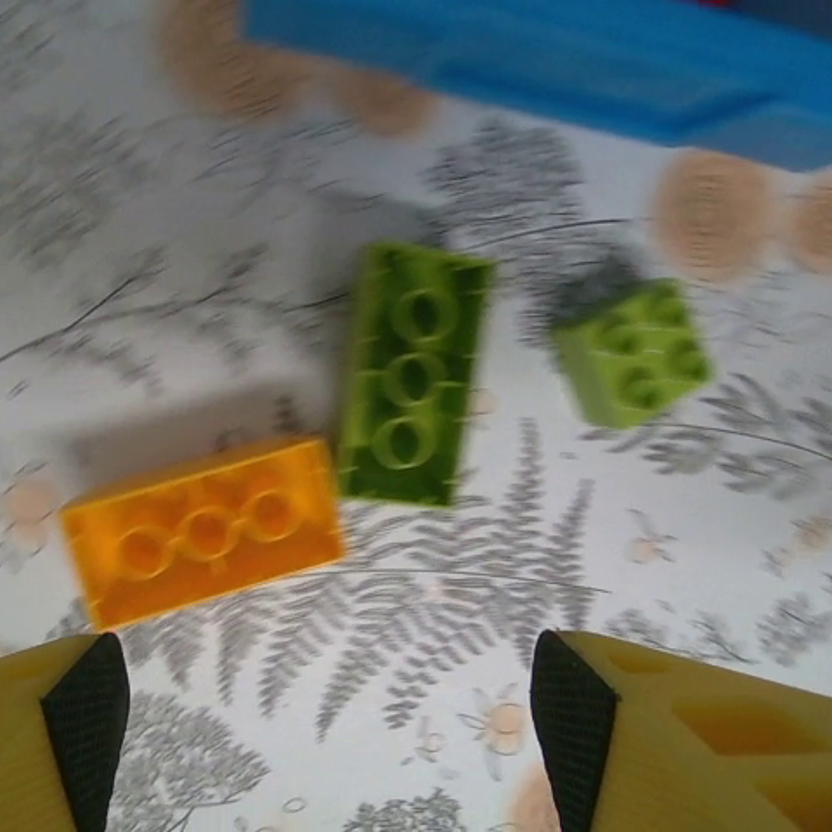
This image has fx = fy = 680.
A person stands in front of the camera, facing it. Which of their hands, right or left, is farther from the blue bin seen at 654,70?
Right
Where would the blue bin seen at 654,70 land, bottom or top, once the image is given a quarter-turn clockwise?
Bottom
